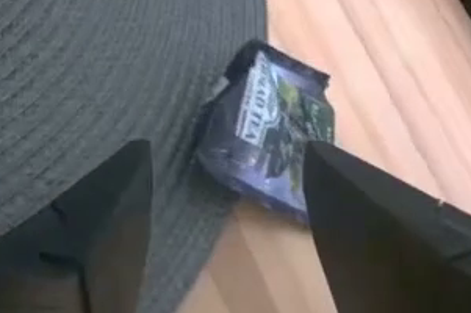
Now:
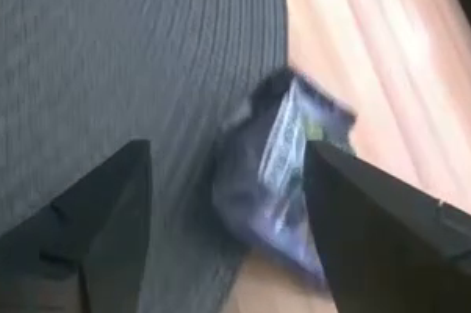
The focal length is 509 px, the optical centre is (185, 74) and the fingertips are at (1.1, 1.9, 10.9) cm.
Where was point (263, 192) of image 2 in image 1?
[243, 146]
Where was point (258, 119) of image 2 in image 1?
[234, 87]
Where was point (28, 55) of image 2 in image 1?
[35, 49]
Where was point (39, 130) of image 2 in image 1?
[50, 106]
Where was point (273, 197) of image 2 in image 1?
[253, 149]
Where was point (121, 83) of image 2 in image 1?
[115, 67]
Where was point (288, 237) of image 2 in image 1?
[272, 181]
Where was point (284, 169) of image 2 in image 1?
[260, 125]
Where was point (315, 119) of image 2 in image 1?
[289, 82]
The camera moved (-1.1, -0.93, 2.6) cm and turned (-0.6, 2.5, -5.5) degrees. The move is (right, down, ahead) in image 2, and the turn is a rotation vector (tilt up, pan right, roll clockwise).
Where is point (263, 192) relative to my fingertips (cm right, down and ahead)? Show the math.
In image 1: (243, 146)
Lens distortion: small
With the camera's turn undone = (243, 146) rotated by (0.6, -2.5, 5.5) degrees = (214, 144)
Parallax in x = 214 − 263 = -49 px
Pixels from centre = 214 − 185 = 29 px
Depth = (focal length × move right − pixels from centre × move ahead) / parallax = (509 × (-1.1) − 29 × 2.6) / (-49) = (-559.9 − 75.4) / (-49) = -635.3 / (-49) = 13.0 cm
Right of the camera = (x − centre x) × depth / focal length = (263 − 185) × 13.0 / 509 = 2.0 cm
Down from the camera = (y − centre y) × depth / focal length = (192 − 74) × 13.0 / 509 = 3.0 cm
From the fingertips = (right, down, depth) − fingertips = (2.0, 3.0, 13.0) − (1.1, 1.9, 10.9) = (0.9, 1.1, 2.1) cm
Would the fingertips close on that exact spot? no
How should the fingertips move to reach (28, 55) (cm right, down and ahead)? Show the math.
In image 1: (35, 49)
Lens distortion: small
With the camera's turn undone = (35, 49) rotated by (0.6, -2.5, 5.5) degrees = (14, 28)
Parallax in y = 28 − 55 = -27 px
Pixels from centre = 28 − 74 = -46 px
Depth = (focal length × move down − pixels from centre × move ahead) / parallax = (509 × (-0.93) − (-46) × 2.6) / (-27) = (-473.37 − (-119.6)) / (-27) = -353.77 / (-27) = 13.1 cm
Right of the camera = (x − centre x) × depth / focal length = (28 − 185) × 13.1 / 509 = -4.0 cm
Down from the camera = (y − centre y) × depth / focal length = (55 − 74) × 13.1 / 509 = -0.5 cm
From the fingertips = (right, down, depth) − fingertips = (-4.0, -0.5, 13.1) − (1.1, 1.9, 10.9) = (-5.1, -2.4, 2.2) cm
Would the fingertips close on that exact spot? no
